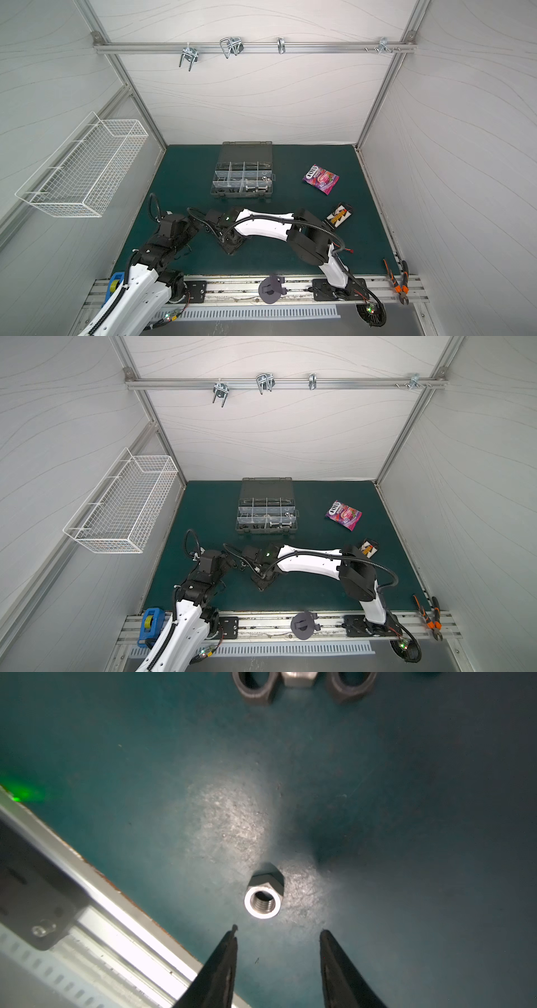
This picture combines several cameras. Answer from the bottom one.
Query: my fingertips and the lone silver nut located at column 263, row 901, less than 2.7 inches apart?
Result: Yes.
